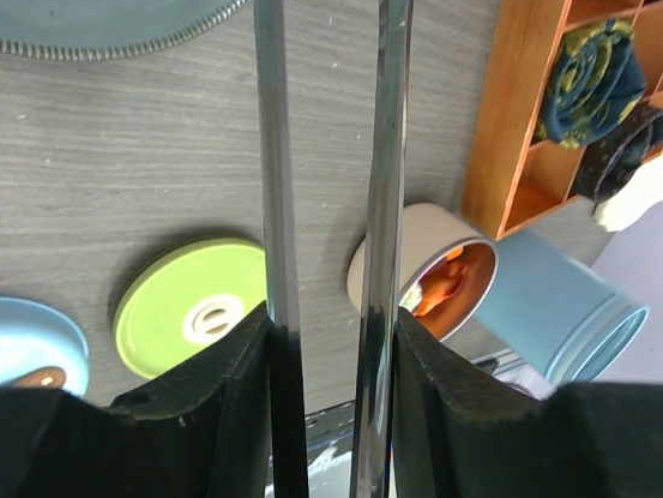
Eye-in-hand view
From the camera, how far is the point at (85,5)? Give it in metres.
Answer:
approximately 0.178 metres
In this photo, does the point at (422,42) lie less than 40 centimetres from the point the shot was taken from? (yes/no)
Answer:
yes
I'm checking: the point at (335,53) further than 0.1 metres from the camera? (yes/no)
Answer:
yes
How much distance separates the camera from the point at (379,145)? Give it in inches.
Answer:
approximately 4.8 inches
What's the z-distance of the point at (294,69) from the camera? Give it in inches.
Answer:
approximately 10.2 inches
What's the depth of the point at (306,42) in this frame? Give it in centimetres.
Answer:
approximately 25.5 centimetres
